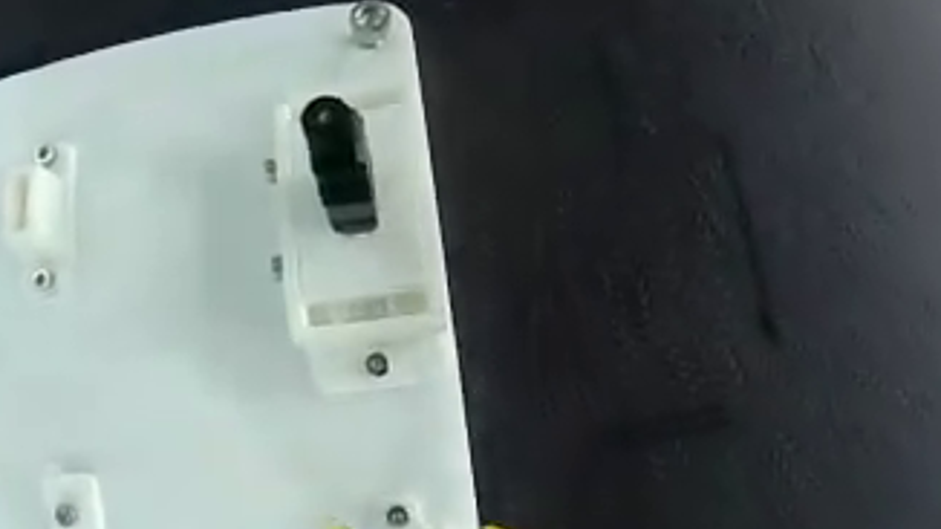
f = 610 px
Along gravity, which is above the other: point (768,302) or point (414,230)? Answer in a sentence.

It's point (414,230).

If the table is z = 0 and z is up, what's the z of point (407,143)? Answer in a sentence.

Its height is 2.8 centimetres.

